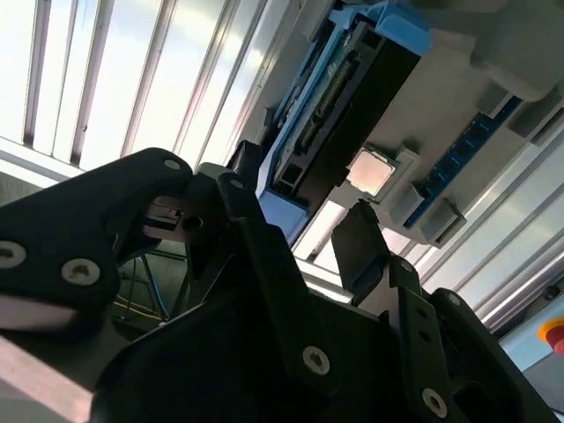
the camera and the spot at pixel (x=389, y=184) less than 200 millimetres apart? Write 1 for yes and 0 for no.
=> 0
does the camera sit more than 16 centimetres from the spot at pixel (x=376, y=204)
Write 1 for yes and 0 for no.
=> 1
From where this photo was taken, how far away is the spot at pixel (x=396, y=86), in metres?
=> 0.120 metres
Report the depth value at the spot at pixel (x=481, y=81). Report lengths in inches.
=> 10.0 inches
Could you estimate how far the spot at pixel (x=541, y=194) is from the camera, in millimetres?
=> 314 millimetres
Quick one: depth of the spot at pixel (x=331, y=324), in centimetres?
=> 8.5 centimetres
